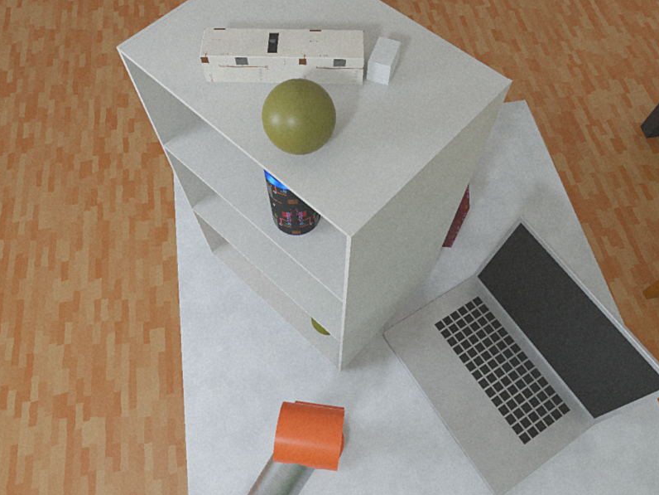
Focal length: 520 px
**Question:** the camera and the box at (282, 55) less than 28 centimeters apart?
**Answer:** no

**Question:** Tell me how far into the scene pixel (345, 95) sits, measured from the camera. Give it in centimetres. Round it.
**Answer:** 59 centimeters from the camera.

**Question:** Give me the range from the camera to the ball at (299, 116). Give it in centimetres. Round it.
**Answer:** 49 centimeters.

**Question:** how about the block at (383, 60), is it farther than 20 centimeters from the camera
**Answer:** yes

